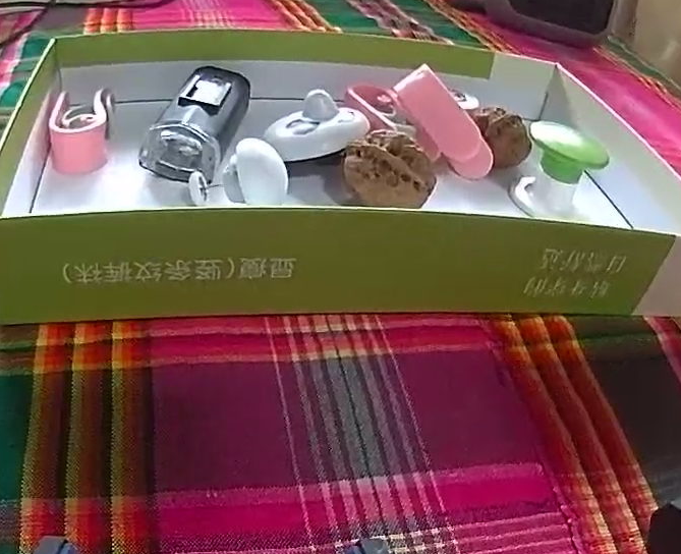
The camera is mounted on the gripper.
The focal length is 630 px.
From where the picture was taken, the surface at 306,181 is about 22.7cm away.
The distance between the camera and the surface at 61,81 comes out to 24.8cm.
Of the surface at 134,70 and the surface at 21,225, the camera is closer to the surface at 21,225.
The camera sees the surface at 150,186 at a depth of 21.2cm.
